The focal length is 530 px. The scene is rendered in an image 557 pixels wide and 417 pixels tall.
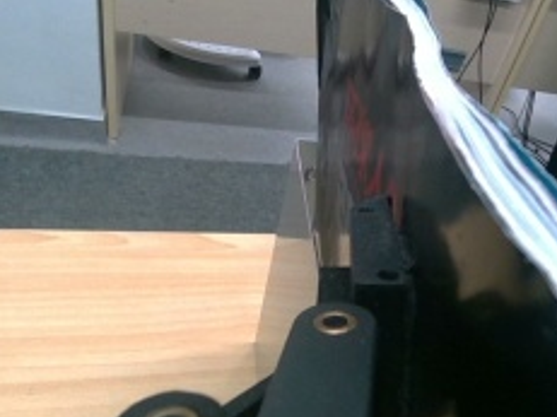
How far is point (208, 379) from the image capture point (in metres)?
0.352

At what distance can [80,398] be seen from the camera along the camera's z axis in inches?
13.06

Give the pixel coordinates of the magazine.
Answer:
(478, 271)

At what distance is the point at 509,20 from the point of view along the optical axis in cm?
147.3

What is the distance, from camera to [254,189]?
1.543 metres

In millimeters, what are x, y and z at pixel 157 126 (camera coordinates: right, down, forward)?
(-370, -257, 1705)

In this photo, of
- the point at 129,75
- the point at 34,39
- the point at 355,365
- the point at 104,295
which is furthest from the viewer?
the point at 129,75

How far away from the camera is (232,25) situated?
55.97 inches

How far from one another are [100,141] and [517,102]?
1472 millimetres

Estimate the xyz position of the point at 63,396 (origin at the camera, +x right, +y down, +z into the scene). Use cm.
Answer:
(-12.6, 11.3, 33.1)

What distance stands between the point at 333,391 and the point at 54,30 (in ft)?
4.971

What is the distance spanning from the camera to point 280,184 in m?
1.578

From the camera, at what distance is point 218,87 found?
6.424 ft

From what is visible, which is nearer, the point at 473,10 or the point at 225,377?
the point at 225,377

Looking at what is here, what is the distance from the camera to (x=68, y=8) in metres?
1.355

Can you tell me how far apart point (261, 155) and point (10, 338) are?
4.425 feet

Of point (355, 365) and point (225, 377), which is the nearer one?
point (355, 365)

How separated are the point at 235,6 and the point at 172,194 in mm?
523
